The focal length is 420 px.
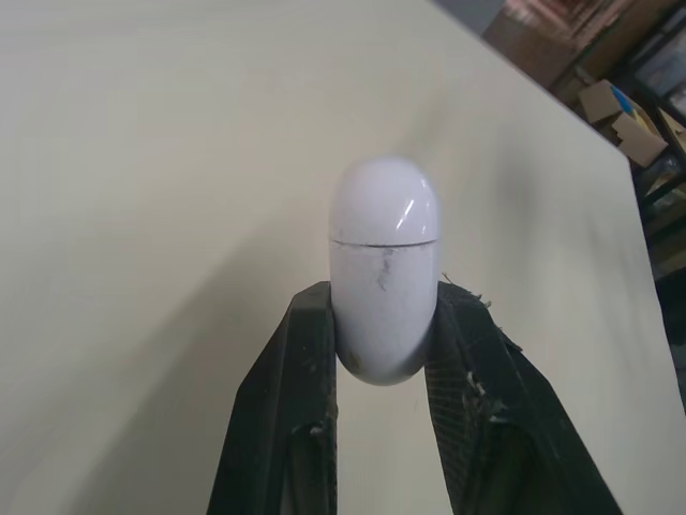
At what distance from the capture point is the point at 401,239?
7.2 centimetres

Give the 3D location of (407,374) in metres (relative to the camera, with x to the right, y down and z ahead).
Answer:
(0.012, 0.021, 0.078)

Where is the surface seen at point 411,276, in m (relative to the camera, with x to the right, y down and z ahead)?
(0.012, 0.003, 0.073)

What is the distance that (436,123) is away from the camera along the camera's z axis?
349 mm

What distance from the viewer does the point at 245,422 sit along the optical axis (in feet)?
0.203

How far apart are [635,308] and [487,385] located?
1.077 feet

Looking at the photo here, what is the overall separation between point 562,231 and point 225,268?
0.284 m

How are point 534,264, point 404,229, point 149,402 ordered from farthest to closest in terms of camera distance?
1. point 534,264
2. point 149,402
3. point 404,229

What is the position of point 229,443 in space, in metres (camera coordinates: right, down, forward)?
(-0.016, 0.026, 0.060)

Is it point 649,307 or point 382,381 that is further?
point 649,307

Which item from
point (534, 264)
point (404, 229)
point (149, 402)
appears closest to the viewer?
point (404, 229)

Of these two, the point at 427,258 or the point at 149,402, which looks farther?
the point at 149,402

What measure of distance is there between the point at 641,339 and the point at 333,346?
1.036ft

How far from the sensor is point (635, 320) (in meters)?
0.309

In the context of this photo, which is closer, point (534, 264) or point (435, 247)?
point (435, 247)

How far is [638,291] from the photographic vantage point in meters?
0.342

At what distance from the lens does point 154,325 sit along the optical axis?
0.139 metres

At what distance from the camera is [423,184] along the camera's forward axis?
3.02 inches

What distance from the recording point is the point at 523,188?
0.353m

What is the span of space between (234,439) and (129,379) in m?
0.083

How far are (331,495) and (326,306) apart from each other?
1.19 inches

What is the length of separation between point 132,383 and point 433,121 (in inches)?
11.90

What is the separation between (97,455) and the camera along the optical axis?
11.4cm
